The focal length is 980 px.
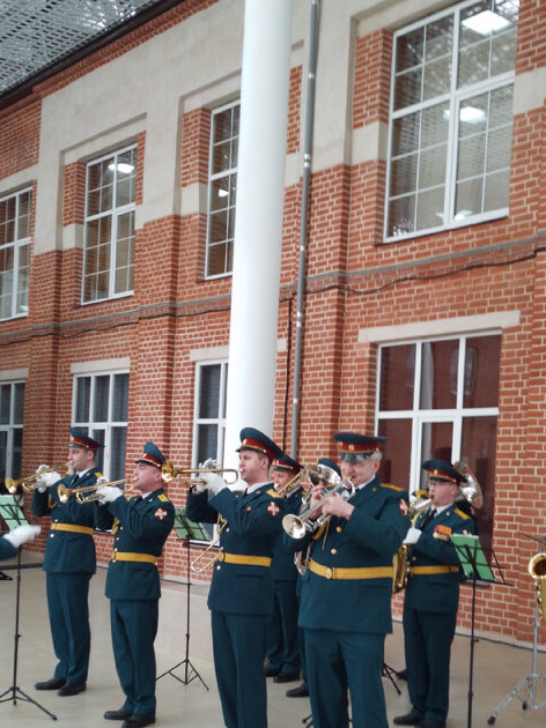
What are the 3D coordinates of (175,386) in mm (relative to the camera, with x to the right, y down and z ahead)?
(-1495, 362, 15105)

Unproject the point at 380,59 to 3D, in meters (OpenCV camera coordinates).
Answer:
(1.30, -3.65, 12.34)

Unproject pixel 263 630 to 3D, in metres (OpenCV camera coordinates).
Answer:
(-0.06, 1.59, 5.71)

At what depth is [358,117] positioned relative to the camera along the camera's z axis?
41.1 ft

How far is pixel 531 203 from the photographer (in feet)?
33.9

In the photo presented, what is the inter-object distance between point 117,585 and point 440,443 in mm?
5517

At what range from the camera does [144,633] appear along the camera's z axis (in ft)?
21.1

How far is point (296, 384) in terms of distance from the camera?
12609mm

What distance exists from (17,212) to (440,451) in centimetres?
1171

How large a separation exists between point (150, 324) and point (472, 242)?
20.3ft

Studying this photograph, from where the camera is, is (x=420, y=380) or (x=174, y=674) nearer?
(x=174, y=674)

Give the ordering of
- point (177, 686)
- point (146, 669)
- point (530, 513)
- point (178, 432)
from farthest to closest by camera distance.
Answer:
point (178, 432)
point (530, 513)
point (177, 686)
point (146, 669)

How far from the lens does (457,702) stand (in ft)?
23.7

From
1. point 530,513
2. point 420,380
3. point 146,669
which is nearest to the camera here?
point 146,669

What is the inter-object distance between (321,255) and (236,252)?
108 inches

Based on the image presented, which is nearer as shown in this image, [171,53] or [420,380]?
[420,380]

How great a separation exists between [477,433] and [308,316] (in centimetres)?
302

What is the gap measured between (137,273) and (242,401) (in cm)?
681

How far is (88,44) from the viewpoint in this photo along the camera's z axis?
17.4m

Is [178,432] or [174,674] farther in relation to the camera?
[178,432]

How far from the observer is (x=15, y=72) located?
19.1 meters

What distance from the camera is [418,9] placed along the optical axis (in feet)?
39.3

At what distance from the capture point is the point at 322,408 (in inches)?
481
